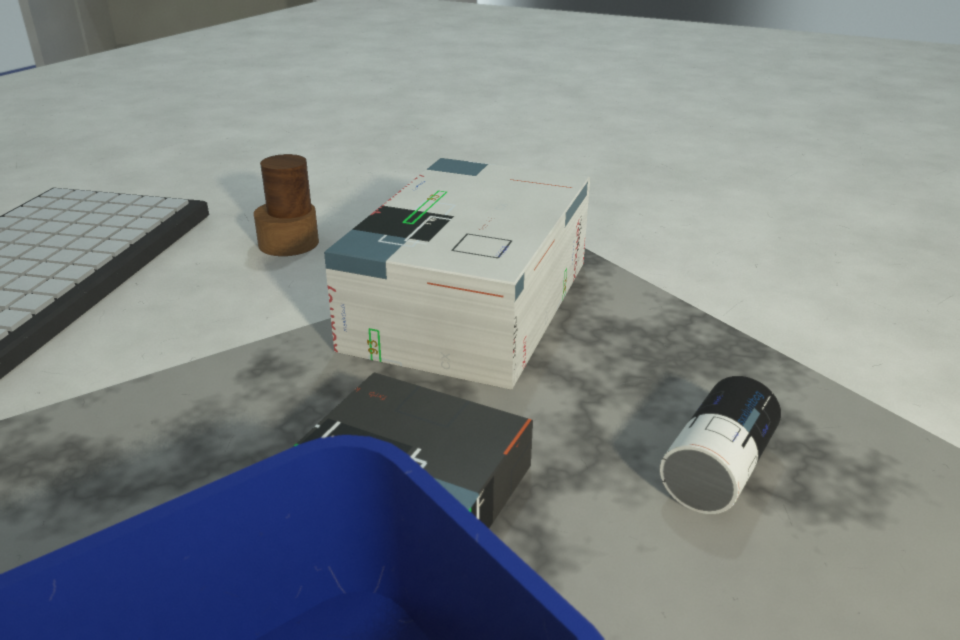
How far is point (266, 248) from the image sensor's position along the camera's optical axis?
54.4cm

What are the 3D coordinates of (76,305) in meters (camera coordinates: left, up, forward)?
(0.236, 0.008, 0.464)

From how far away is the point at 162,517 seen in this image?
9.04 inches

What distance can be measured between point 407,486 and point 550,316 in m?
0.23

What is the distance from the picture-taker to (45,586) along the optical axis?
215 mm

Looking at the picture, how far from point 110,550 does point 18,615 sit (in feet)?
0.09

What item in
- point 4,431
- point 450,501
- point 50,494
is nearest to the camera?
point 450,501

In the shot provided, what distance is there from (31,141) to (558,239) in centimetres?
57.7

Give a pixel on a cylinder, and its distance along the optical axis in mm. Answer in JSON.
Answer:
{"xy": [286, 186], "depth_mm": 526}

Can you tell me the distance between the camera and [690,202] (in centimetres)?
63.2

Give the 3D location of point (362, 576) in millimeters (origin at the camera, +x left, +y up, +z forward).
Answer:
(43, -93, 288)

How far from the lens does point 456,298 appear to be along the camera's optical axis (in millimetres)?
391

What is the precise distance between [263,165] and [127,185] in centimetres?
19.9

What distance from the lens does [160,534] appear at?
0.759 ft

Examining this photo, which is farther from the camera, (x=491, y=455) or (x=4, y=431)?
(x=4, y=431)

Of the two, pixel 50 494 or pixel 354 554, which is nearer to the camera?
pixel 354 554

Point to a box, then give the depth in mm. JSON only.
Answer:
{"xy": [459, 270], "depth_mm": 387}

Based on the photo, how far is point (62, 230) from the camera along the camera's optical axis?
0.54m

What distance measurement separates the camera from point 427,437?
331 mm
